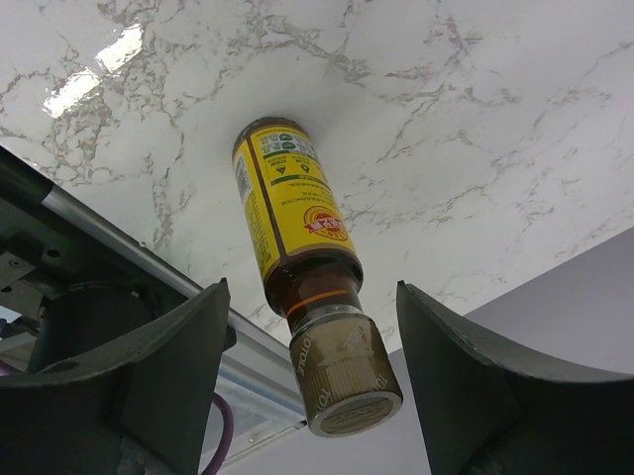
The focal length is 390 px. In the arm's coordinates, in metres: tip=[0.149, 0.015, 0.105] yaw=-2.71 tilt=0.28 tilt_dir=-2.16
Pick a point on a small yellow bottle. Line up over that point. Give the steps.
Small yellow bottle: at (292, 223)
Where the gripper would land: (310, 292)
Error right in the image: about -0.003 m
Error up in the image: about 0.024 m
Image right, in the arm's axes = (cos(yaw), sin(yaw)) = (cos(-2.71), sin(-2.71)) = (-0.908, -0.418)
Image up, in the arm's axes = (-sin(yaw), cos(yaw)) = (0.418, -0.908)
Move = error right * image right + error up * image up = -0.003 * (-0.908, -0.418) + 0.024 * (0.418, -0.908) = (0.013, -0.021) m
New position = tip + move = (0.149, 0.015) + (0.013, -0.021) = (0.162, -0.006) m
Length of the move = sqrt(0.013^2 + (-0.021)^2) = 0.025 m
Lined up before moving (within 0.02 m)? 0.025 >= 0.02, so no
